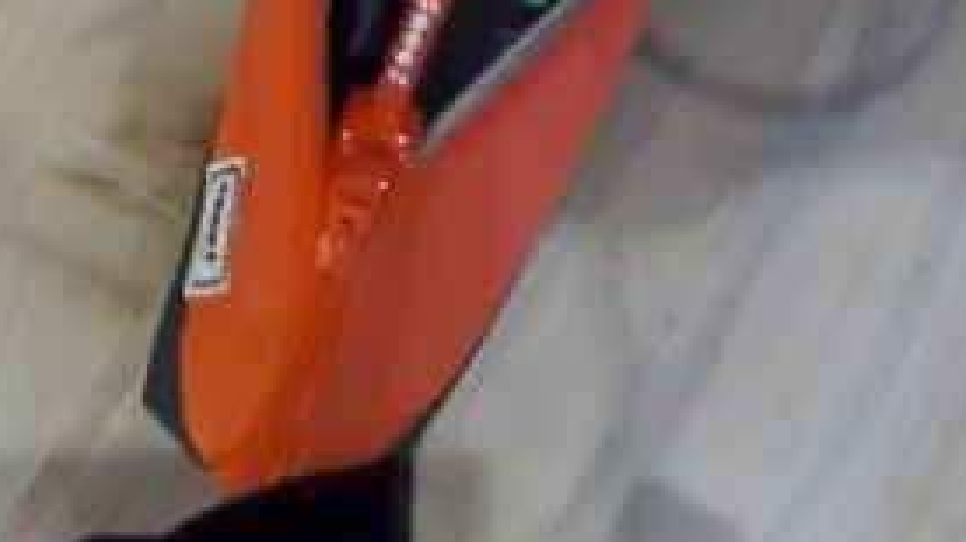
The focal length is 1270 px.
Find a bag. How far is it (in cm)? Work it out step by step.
Location: (313, 347)
Edge pixels: (239, 34), (570, 176)
Size in pixels = √((570 − 239)² + (176 − 34)²) = 360 px
Physical size ≈ 9.2 cm
Depth = focal length × physical size ÷ size in pixels = 1270 × 9.2 ÷ 360 = 32.5 cm
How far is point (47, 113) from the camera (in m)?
0.377
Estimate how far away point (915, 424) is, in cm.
41.0
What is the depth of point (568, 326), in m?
0.396
